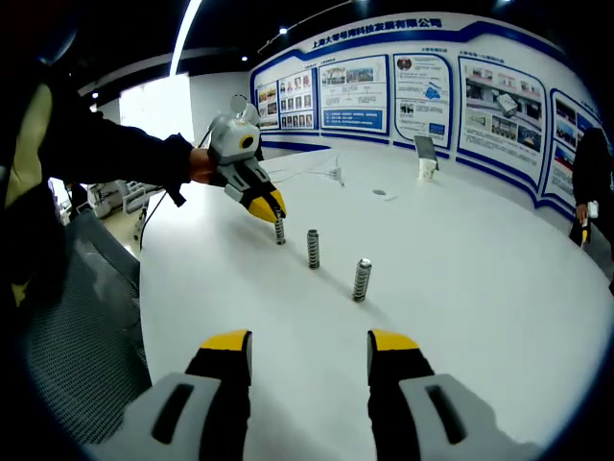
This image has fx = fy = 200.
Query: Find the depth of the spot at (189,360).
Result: Around 156 millimeters
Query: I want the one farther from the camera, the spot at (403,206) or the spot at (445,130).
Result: The spot at (445,130)
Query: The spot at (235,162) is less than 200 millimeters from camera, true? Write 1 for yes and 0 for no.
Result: 0
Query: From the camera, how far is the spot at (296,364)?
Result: Around 165 millimeters
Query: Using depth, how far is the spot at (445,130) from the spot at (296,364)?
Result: Around 2198 millimeters
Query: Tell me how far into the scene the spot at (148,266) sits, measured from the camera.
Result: Around 283 millimeters
